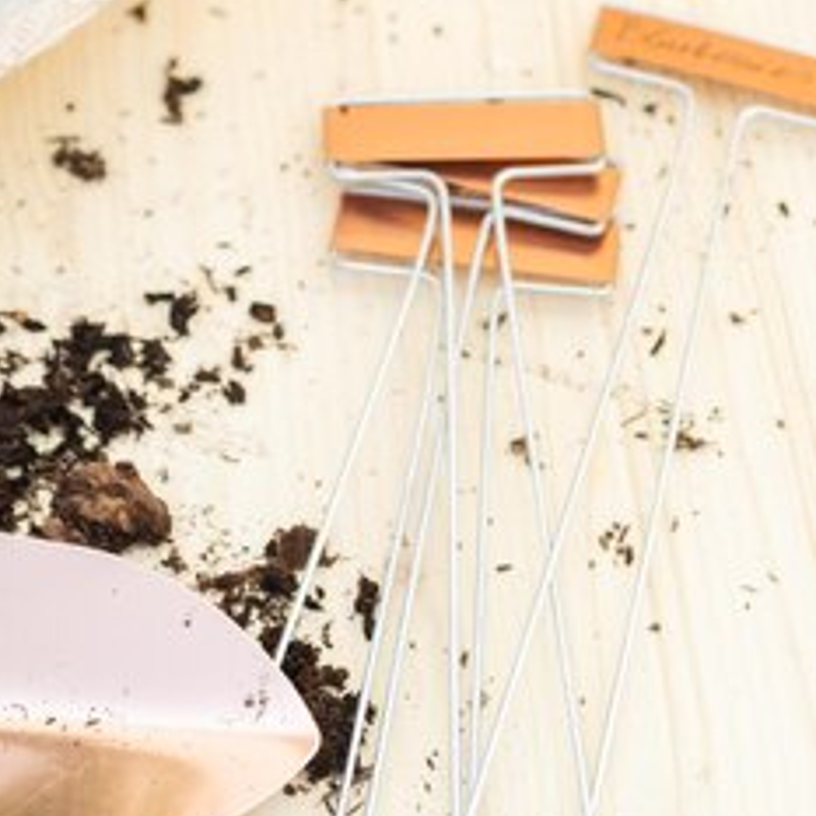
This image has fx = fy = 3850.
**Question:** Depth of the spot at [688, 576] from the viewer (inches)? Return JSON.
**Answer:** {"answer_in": 32.8}

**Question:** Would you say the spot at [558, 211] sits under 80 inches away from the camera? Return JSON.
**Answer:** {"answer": true}

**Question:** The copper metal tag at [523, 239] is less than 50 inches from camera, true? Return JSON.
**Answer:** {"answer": true}

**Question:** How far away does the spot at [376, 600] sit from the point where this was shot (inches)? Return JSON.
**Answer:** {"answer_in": 32.8}

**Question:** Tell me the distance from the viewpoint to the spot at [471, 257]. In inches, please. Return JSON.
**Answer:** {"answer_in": 34.5}

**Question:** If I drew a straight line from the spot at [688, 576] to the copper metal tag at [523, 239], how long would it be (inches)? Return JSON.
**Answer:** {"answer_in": 3.4}

